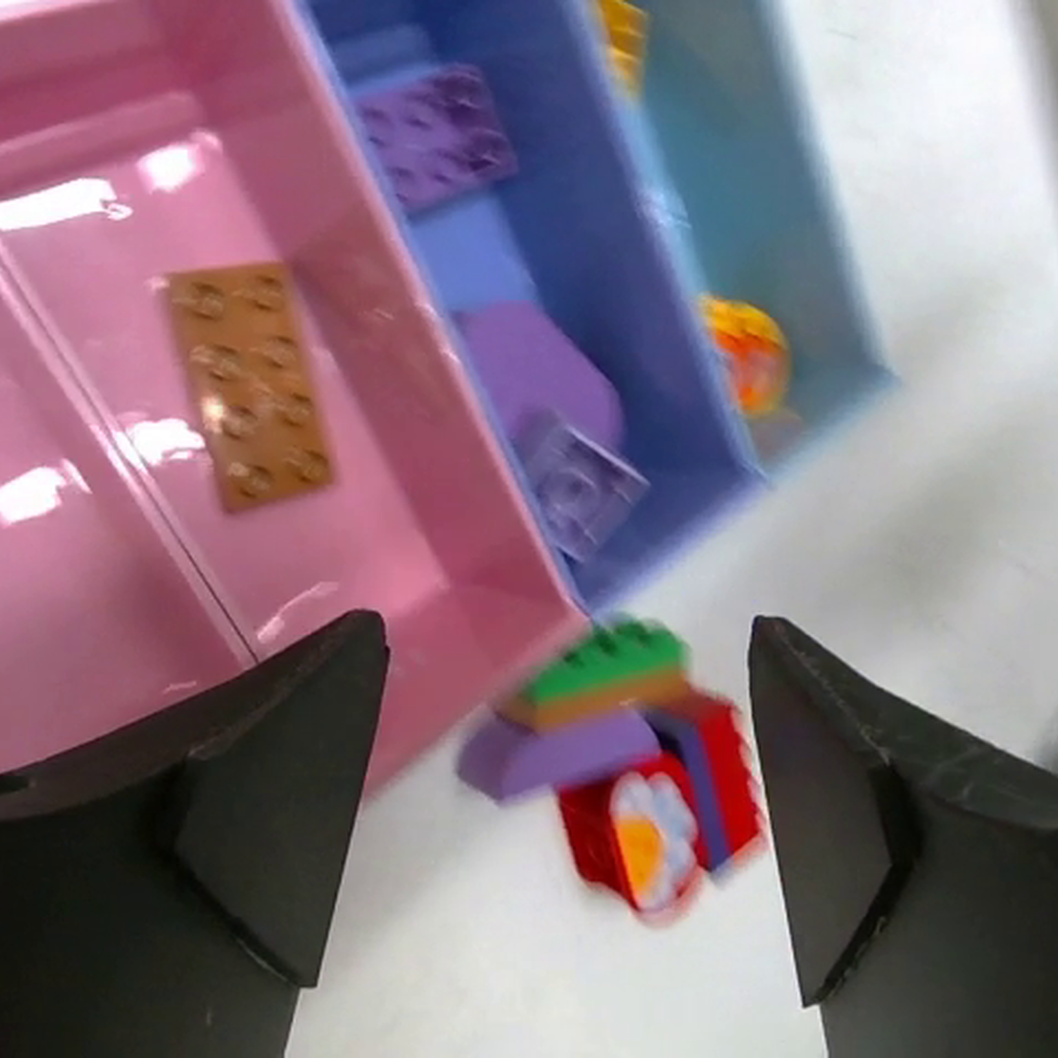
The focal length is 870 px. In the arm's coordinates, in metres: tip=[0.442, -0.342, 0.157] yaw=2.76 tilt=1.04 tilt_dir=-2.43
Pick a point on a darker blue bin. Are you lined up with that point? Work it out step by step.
Darker blue bin: at (558, 236)
Spot straight below the gripper: (299, 589)
Gap right in the picture ≈ 0.068 m
Gap up in the picture ≈ 0.108 m
Picture right, in the arm's axes = (cos(yaw), sin(yaw)) = (cos(2.76), sin(2.76)) = (-0.928, 0.372)
Picture up, in the arm's axes = (-sin(yaw), cos(yaw)) = (-0.372, -0.928)
Move = gap right × picture right + gap up × picture up = 0.068 × (-0.928, 0.372) + 0.108 × (-0.372, -0.928) = (-0.103, -0.075) m
Goal = tip + move = (0.442, -0.342) + (-0.103, -0.075) = (0.339, -0.417) m
Distance to move = √((-0.103)² + (-0.075)²) = 0.127 m
Lined up (within 0.02 m)? 0.127 ≥ 0.02, so no
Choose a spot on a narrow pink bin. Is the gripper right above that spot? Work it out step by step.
Narrow pink bin: at (104, 144)
Spot straight below the gripper: (299, 589)
Gap right in the picture ≈ -0.052 m
Gap up in the picture ≈ 0.116 m
Picture right, in the arm's axes = (cos(yaw), sin(yaw)) = (cos(2.76), sin(2.76)) = (-0.928, 0.372)
Picture up, in the arm's axes = (-sin(yaw), cos(yaw)) = (-0.372, -0.928)
Move = gap right × picture right + gap up × picture up = -0.052 × (-0.928, 0.372) + 0.116 × (-0.372, -0.928) = (0.005, -0.127) m
Goal = tip + move = (0.442, -0.342) + (0.005, -0.127) = (0.447, -0.469) m
Distance to move = √(0.005² + (-0.127)²) = 0.127 m
Lined up (within 0.02 m)? 0.127 ≥ 0.02, so no
